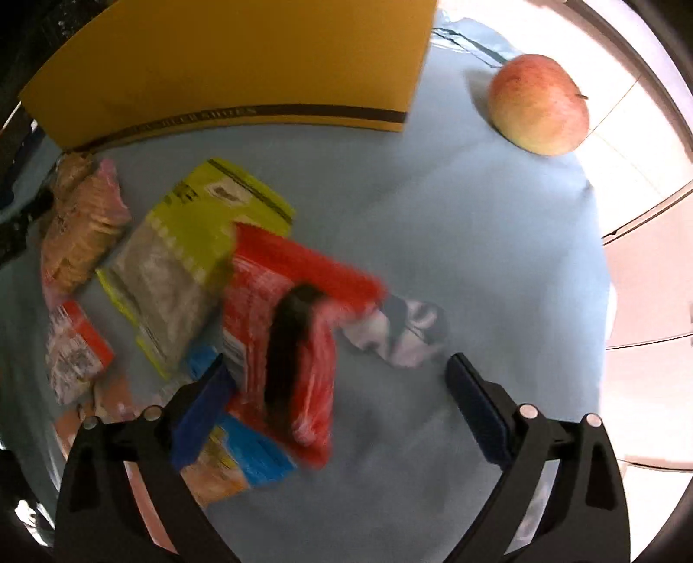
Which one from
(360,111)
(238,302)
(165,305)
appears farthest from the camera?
(360,111)

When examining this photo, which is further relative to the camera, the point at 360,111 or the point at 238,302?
the point at 360,111

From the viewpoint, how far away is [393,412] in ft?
0.35

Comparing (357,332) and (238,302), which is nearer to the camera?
(238,302)

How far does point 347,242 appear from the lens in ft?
0.41

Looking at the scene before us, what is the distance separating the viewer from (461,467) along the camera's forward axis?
0.315ft

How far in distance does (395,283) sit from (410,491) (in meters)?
0.10

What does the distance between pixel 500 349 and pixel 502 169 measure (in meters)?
0.11

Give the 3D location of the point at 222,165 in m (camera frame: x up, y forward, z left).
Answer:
(0.059, 0.115, 0.061)

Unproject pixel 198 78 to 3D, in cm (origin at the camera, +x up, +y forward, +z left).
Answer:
(12.6, 10.8, 8.8)

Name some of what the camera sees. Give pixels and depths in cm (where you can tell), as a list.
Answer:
- blurred red snack packet (286, 312)
- blue-and-orange packet (243, 464): 8.8 cm
- light blue cloth (498, 225): 12.8 cm
- apple (539, 104)

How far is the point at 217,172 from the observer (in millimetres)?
113

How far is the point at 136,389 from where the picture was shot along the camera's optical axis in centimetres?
10.2

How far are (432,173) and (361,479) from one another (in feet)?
0.53

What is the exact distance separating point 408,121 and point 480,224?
0.08 meters

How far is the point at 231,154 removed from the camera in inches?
5.34

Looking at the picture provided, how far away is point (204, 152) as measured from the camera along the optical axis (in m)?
0.14

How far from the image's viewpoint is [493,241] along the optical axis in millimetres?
126
